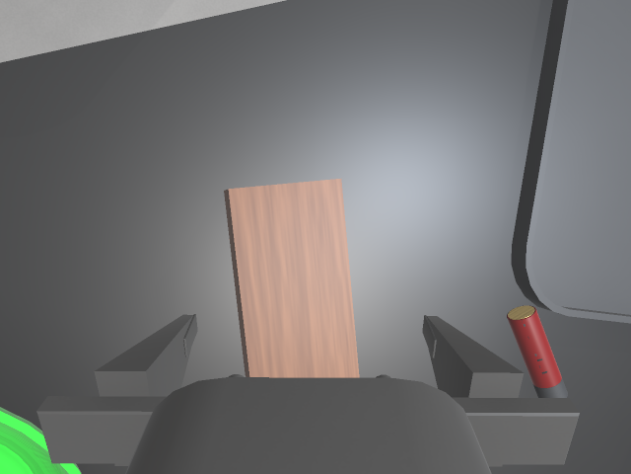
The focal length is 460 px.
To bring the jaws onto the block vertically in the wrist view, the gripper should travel 4 millimetres up.
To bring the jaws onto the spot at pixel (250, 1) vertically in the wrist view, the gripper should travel 104 millimetres up.
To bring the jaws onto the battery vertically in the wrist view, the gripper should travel 52 millimetres down.
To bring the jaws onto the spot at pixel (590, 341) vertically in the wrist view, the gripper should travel 62 millimetres down.
